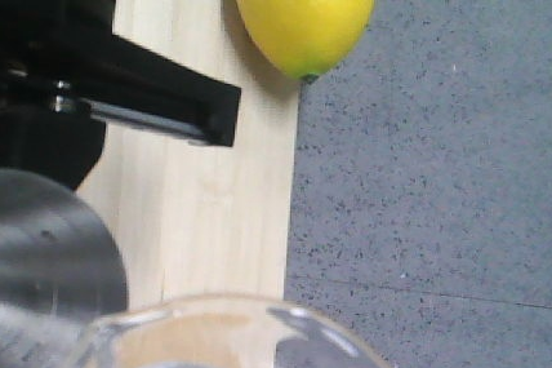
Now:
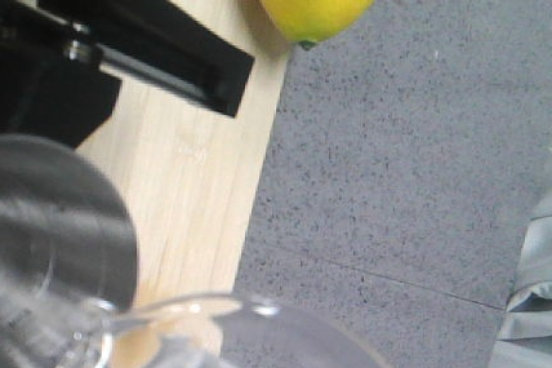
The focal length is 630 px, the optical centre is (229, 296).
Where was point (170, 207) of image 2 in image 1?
[205, 254]
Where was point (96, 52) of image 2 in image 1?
[82, 105]
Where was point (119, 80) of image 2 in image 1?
[103, 124]
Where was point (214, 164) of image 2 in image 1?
[242, 207]
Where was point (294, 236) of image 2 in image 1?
[339, 267]
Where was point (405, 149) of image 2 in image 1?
[440, 164]
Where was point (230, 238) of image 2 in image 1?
[269, 275]
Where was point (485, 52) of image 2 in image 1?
[507, 57]
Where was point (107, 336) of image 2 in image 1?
moved
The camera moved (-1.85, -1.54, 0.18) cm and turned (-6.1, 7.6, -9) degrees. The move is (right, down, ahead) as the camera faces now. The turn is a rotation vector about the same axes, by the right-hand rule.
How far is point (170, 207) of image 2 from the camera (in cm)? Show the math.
Same point in image 1: (205, 254)
Lens distortion: small
With the camera's turn undone = (205, 254) rotated by (6.1, -7.6, 9) degrees = (132, 175)
Parallax in x = 132 - 170 = -38 px
Pixels from centre = 132 - 229 = -97 px
Depth = (focal length · move right - pixels from centre · move ahead) / parallax = (630 · (-1.85) - (-97) · 0.18) / (-38) = (-1165.5 - (-17.46)) / (-38) = -1148.04 / (-38) = 30.2 cm
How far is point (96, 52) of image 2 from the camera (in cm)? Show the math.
Same point in image 1: (82, 105)
Lens distortion: small
With the camera's turn undone = (82, 105) rotated by (6.1, -7.6, 9) degrees = (23, -10)
Parallax in x = 23 - 96 = -73 px
Pixels from centre = 23 - 229 = -206 px
Depth = (focal length · move right - pixels from centre · move ahead) / parallax = (630 · (-1.85) - (-206) · 0.18) / (-73) = (-1165.5 - (-37.08)) / (-73) = -1128.42 / (-73) = 15.5 cm
